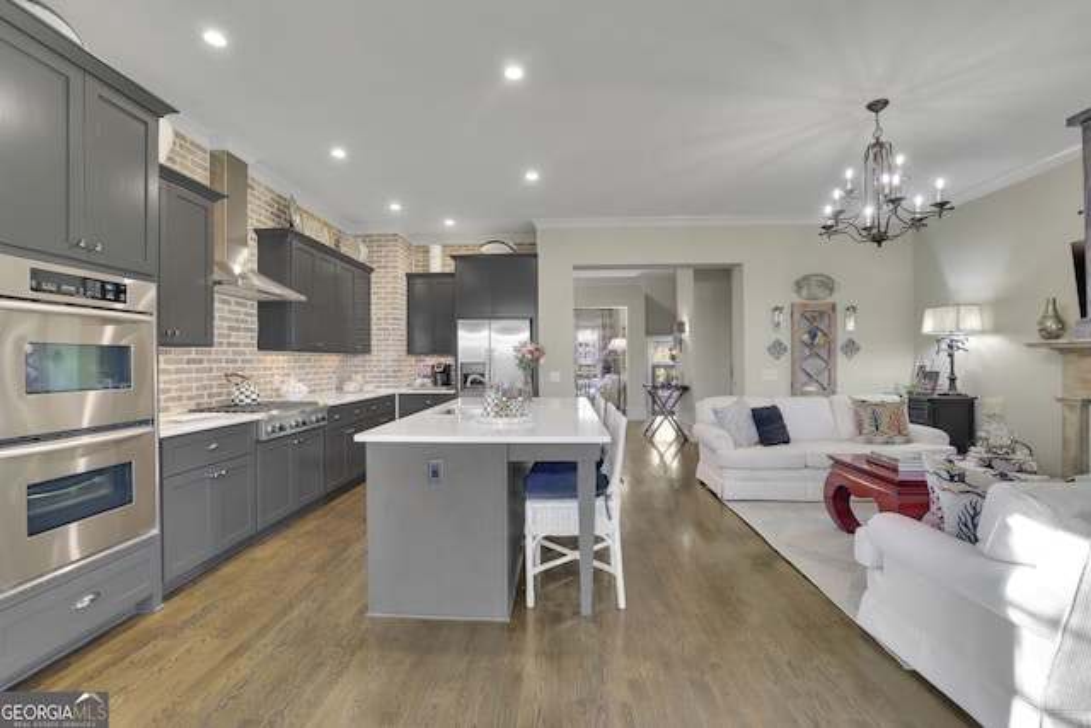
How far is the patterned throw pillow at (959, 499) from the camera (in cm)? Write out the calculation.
Edges: (922, 457), (997, 481)
Real size ≈ 30.9 cm
Size in pixels = √((997 − 922)² + (481 − 457)²) = 79 px
Focal length ≈ 480 px
Depth = focal length × real size / size in pixels = 480 × 30.9 / 79 = 187.7 cm
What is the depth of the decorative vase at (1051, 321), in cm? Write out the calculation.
Edges: (1050, 297), (1050, 340)
Real size ≈ 37.6 cm
Size in pixels = 340 − 297 = 43 px
Depth = focal length × real size / size in pixels = 480 × 37.6 / 43 = 419.7 cm
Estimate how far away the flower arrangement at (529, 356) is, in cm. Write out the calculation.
Edges: (513, 354), (545, 354)
Real size ≈ 22.8 cm
Size in pixels = 545 − 513 = 32 px
Depth = focal length × real size / size in pixels = 480 × 22.8 / 32 = 342.0 cm
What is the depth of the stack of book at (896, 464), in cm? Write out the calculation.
Edges: (866, 459), (923, 461)
Real size ≈ 36.4 cm
Size in pixels = √((923 − 866)² + (461 − 459)²) = 57 px
Depth = focal length × real size / size in pixels = 480 × 36.4 / 57 = 306.5 cm
